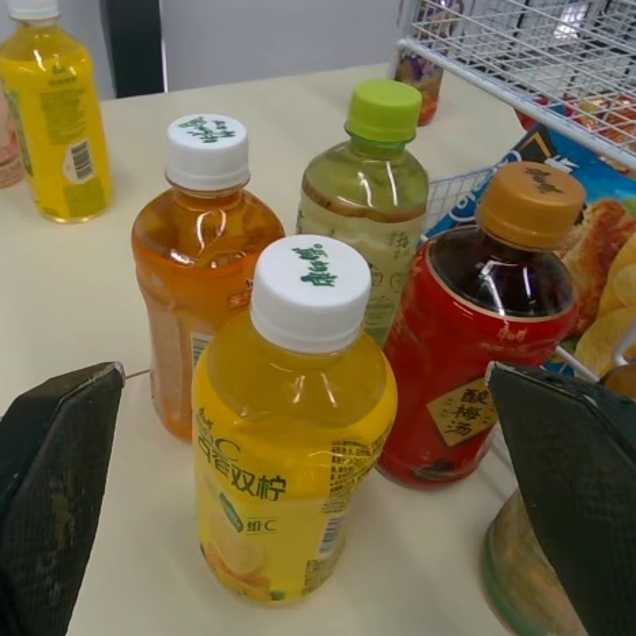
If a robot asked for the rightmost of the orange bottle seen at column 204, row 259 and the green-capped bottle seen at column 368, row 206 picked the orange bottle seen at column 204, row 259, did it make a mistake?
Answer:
yes
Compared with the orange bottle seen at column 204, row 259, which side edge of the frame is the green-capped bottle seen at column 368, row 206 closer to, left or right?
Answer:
right
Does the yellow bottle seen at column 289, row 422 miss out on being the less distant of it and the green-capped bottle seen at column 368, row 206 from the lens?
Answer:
no
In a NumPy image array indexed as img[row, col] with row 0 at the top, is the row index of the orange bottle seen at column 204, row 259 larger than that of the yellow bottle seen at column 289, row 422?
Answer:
no
